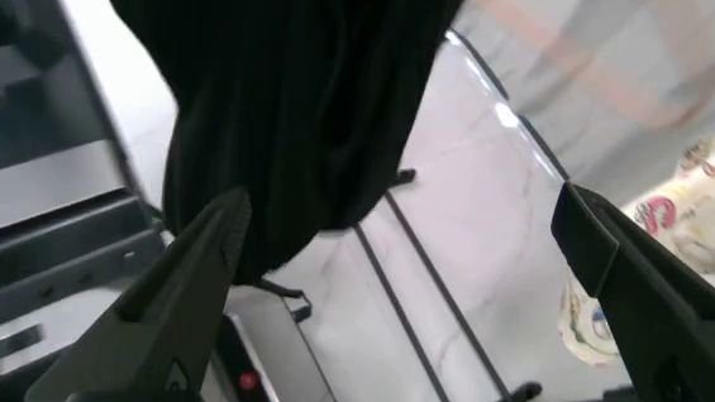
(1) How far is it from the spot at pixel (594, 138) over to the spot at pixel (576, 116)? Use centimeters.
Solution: 10.5
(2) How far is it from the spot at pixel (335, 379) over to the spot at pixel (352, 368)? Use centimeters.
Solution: 5.0
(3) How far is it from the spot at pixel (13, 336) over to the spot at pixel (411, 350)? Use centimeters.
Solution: 93.3
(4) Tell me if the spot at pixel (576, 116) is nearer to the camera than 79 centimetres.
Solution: No
